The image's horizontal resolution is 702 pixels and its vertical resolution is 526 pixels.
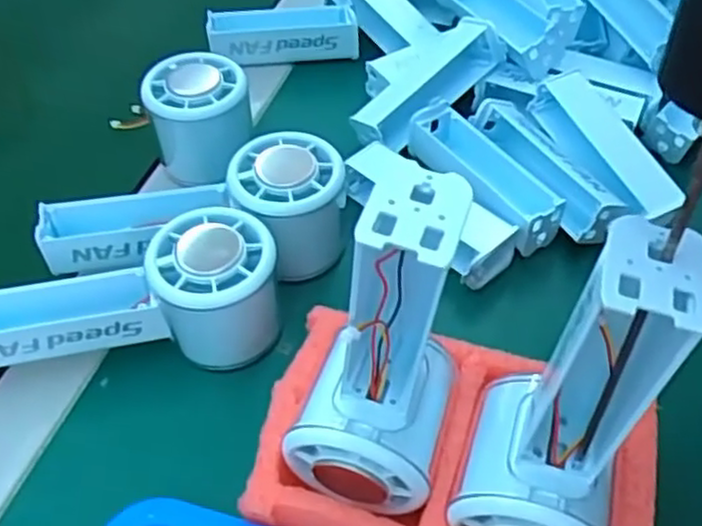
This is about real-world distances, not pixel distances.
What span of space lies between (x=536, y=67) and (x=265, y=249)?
0.227 meters

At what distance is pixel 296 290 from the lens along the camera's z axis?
0.381 meters

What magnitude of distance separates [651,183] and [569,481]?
0.208 meters

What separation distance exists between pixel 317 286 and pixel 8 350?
15.0 cm

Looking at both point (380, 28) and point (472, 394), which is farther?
point (380, 28)

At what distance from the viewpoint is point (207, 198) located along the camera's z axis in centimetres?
37.5

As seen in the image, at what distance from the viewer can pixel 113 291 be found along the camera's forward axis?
1.115 ft

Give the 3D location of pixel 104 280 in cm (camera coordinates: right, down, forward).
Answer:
(-11.4, 0.8, 33.6)

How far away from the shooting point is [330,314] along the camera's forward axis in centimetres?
31.5

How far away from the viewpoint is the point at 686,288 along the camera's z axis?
17.4 cm

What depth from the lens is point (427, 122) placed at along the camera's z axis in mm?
419

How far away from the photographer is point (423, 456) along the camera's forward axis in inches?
10.25

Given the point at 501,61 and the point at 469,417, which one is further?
the point at 501,61

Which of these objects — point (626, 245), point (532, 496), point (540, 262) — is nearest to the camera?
point (626, 245)

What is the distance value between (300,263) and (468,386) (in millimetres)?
122

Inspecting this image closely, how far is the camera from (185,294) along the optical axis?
0.306m

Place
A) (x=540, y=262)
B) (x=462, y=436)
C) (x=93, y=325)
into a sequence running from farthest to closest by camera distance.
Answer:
(x=540, y=262) → (x=93, y=325) → (x=462, y=436)

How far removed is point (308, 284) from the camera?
38.3 centimetres

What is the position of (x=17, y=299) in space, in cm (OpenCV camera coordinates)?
(-15.2, 1.7, 33.2)

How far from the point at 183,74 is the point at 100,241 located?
113 millimetres

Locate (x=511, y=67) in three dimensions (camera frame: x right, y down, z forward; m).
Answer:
(0.100, -0.122, 0.452)

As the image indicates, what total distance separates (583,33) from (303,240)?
244mm

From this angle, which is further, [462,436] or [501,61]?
[501,61]
